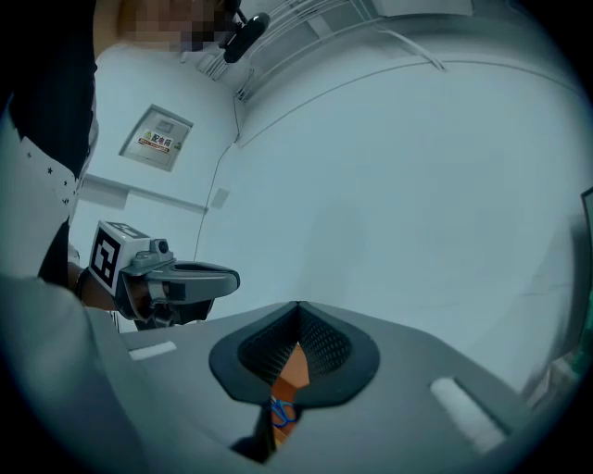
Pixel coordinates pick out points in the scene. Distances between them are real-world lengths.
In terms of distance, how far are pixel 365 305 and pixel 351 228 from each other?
0.886 ft

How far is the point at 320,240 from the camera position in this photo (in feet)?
1.799

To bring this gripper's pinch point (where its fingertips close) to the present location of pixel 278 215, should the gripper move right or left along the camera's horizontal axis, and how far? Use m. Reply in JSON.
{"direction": "left", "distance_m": 0.097}

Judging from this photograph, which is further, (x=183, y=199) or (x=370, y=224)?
(x=183, y=199)

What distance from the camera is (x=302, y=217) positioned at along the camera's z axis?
2.039ft

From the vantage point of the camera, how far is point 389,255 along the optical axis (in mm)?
390

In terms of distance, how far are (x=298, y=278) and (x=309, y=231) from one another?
0.201 m

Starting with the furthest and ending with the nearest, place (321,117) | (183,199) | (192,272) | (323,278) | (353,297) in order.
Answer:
1. (183,199)
2. (321,117)
3. (323,278)
4. (353,297)
5. (192,272)

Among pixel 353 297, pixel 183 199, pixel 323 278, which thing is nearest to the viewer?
pixel 353 297

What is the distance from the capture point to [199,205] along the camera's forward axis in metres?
1.021

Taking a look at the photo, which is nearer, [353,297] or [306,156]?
[353,297]

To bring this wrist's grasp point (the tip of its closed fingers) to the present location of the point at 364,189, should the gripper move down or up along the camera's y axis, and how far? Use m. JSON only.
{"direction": "up", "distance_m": 0.218}

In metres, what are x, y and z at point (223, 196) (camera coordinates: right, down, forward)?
(-0.655, -0.329, 1.118)

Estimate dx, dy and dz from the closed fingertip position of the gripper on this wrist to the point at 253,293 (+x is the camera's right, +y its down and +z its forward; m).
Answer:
(-0.241, 0.276, 0.608)

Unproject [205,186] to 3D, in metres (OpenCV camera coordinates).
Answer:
(-0.811, -0.415, 1.050)

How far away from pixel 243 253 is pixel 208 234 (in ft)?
1.718

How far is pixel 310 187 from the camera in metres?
0.622

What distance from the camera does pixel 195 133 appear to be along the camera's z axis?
0.957 metres

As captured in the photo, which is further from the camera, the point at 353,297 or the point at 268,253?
the point at 268,253

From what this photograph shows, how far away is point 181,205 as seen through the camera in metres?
0.927

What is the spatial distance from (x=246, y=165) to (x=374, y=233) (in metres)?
1.067

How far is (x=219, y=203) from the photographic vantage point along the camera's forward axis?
1.131m

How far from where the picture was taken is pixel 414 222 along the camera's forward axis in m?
0.359

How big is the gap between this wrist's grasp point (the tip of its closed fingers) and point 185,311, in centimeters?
16.4

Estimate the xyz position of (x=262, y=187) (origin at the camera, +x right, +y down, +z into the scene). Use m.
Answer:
(-0.226, -0.295, 0.842)

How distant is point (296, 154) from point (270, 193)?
0.273m

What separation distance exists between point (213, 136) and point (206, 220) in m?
0.851
